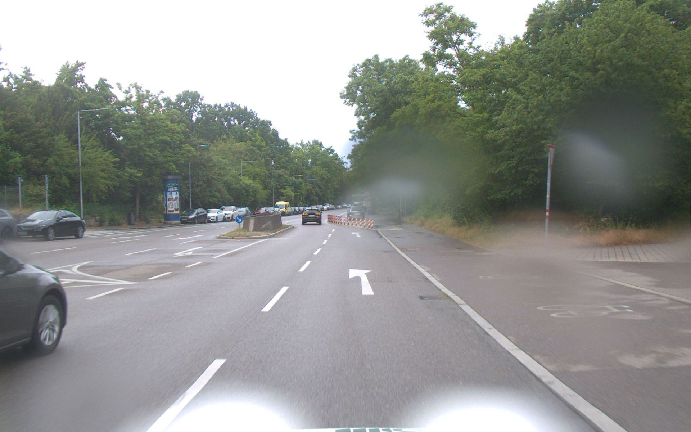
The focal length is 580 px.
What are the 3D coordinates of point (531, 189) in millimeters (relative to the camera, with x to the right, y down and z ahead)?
(7500, -895, 24118)

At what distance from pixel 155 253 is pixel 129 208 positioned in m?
32.2

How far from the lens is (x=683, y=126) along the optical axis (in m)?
19.4

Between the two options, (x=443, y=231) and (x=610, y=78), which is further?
(x=443, y=231)

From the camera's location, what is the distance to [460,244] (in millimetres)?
24744

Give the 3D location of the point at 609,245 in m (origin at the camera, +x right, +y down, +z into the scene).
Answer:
(8.81, 1.08, 19.82)

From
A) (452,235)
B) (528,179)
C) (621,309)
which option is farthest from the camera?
(452,235)

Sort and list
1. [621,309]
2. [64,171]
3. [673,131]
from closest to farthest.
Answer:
[621,309] < [673,131] < [64,171]

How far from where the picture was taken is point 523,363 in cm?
596

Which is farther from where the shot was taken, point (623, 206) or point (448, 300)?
point (623, 206)

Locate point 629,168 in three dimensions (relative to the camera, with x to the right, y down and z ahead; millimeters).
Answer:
(9995, -1499, 20845)

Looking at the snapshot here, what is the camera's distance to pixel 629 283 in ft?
35.7

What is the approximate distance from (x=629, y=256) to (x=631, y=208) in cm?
1100

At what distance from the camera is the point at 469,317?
856 cm

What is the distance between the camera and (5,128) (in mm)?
38374

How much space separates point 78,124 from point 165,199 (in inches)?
364

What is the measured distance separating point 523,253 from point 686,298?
10273 mm

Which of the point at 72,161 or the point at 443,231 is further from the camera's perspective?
the point at 72,161

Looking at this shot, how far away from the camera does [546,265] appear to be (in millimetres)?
14914

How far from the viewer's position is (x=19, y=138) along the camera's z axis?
3939 centimetres

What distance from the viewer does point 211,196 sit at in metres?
74.5

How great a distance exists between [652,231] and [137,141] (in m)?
44.8

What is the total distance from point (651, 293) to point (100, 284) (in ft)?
35.3
